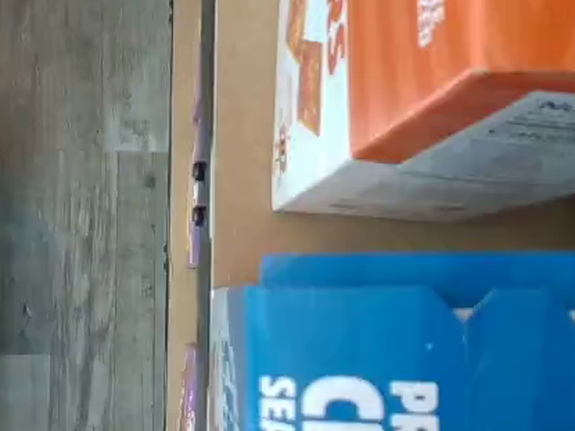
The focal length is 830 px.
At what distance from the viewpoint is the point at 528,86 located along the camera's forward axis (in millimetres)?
128

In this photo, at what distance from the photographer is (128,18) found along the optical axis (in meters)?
1.04

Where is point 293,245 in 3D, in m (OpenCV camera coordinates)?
(0.002, 0.012, 0.326)

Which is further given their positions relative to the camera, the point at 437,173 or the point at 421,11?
the point at 437,173

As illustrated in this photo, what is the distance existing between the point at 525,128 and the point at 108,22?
944 millimetres

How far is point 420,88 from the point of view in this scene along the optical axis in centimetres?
14.7

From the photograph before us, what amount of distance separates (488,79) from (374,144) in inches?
2.25

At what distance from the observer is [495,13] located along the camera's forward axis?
0.401 ft

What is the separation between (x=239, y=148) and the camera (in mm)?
326

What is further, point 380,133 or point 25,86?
point 25,86

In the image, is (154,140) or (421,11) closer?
(421,11)

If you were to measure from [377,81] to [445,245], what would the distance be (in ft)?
0.55

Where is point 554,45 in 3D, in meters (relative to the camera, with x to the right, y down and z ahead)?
(0.038, -0.024, 0.121)

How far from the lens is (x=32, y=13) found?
40.02 inches

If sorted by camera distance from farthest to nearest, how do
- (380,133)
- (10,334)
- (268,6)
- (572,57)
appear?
1. (10,334)
2. (268,6)
3. (380,133)
4. (572,57)

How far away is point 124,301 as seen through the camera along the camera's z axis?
1.00m

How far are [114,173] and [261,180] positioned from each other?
720mm

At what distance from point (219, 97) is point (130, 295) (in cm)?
71.3

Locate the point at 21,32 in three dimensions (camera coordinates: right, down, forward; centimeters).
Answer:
(-32.7, -22.5, 101.2)

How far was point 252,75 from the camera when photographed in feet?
1.08

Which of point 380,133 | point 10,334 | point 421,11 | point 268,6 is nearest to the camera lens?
point 421,11

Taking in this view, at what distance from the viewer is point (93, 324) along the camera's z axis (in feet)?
3.27

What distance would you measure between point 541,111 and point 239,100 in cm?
19.9
